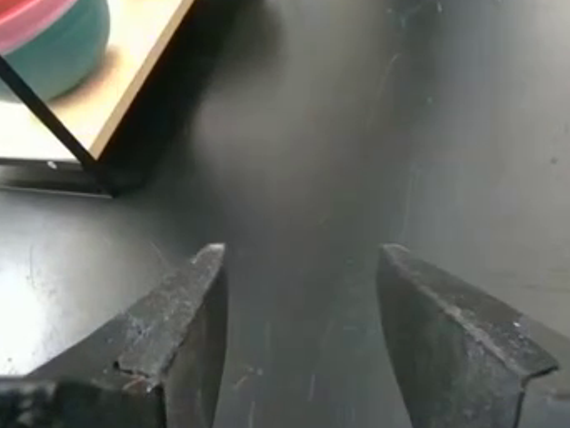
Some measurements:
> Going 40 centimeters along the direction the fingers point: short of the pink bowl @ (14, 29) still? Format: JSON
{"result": false}
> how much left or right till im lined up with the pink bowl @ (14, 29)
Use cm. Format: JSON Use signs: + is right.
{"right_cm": -17.8}
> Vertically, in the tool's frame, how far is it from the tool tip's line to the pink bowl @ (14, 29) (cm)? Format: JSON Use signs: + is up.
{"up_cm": 2.2}
